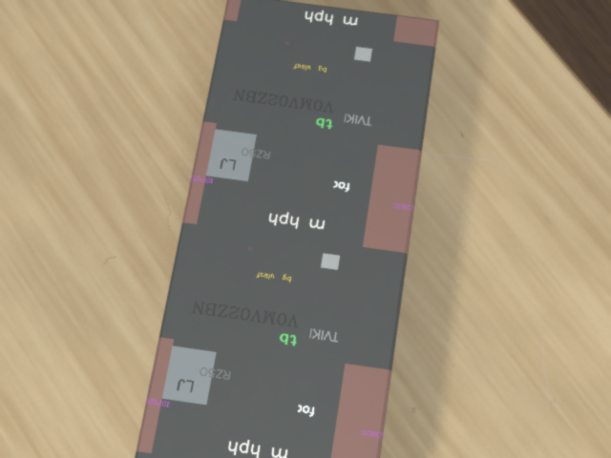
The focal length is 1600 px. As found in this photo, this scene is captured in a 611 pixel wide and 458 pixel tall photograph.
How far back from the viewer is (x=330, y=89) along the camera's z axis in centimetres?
45.4

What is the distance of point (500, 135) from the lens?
0.555 meters

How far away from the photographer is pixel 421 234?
1.770ft

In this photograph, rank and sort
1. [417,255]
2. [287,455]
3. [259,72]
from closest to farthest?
1. [287,455]
2. [259,72]
3. [417,255]

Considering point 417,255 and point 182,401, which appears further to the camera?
point 417,255

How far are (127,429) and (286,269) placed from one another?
110 mm

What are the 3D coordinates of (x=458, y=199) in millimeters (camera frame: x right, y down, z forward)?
(52, -10, 545)

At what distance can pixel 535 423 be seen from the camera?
51.2cm

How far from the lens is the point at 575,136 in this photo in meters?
0.554

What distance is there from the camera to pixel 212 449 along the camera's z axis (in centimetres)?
41.1

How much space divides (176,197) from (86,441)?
0.090m

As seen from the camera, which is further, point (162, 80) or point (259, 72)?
point (162, 80)

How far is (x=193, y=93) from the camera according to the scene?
22.13 inches

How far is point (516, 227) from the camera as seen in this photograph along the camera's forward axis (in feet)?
1.772

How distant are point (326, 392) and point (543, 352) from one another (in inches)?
5.01

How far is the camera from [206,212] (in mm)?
439

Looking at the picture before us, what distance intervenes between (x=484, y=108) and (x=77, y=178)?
0.471ft

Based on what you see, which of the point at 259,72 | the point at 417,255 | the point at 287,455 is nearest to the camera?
the point at 287,455

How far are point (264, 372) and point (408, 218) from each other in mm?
59

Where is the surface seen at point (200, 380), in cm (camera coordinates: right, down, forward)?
(-2.8, 4.0, 41.9)

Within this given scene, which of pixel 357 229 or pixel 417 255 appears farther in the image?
pixel 417 255

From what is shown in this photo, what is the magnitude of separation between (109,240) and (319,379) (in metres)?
0.144

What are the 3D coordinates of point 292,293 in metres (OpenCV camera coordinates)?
(-0.003, 0.017, 0.429)
